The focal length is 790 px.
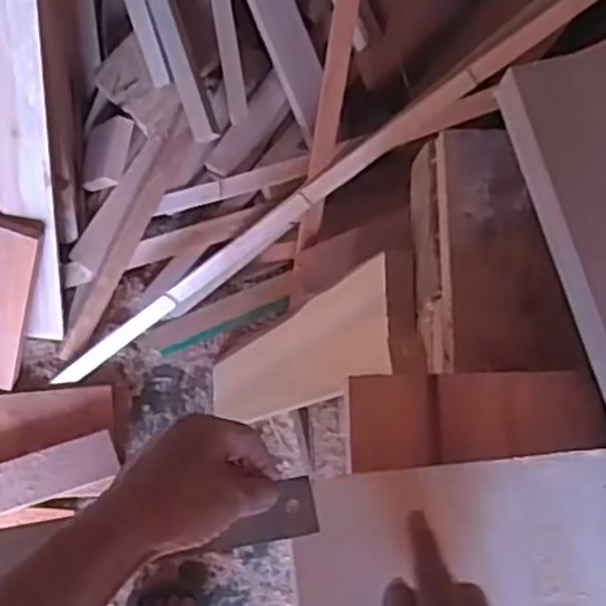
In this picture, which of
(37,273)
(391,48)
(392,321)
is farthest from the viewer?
(391,48)

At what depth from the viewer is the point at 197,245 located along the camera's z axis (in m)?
1.29

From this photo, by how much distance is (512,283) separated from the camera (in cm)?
65.9

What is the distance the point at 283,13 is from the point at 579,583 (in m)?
0.96

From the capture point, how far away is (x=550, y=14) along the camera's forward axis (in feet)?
3.29

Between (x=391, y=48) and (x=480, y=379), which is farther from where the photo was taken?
(x=391, y=48)

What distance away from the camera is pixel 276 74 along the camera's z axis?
4.113ft

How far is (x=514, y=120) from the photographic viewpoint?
1.987ft

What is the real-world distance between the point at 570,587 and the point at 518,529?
1.93 inches

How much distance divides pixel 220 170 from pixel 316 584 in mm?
838

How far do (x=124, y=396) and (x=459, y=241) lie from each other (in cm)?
74.0

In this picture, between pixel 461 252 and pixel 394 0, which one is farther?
pixel 394 0

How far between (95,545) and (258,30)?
3.277 ft

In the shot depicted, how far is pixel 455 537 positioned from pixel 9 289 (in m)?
0.80

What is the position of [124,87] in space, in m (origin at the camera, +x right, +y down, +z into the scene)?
(-0.274, -0.319, 1.224)

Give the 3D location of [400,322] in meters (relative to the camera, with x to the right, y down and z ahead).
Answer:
(0.086, 0.022, 0.751)

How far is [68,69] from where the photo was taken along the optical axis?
1244mm

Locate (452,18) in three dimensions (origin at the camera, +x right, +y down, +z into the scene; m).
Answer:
(0.202, -0.392, 1.220)

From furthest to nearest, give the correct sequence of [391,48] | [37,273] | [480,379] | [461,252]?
[391,48] > [37,273] > [461,252] > [480,379]

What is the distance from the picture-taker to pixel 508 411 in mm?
584

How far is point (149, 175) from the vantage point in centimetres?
124.5

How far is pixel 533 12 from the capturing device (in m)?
1.02
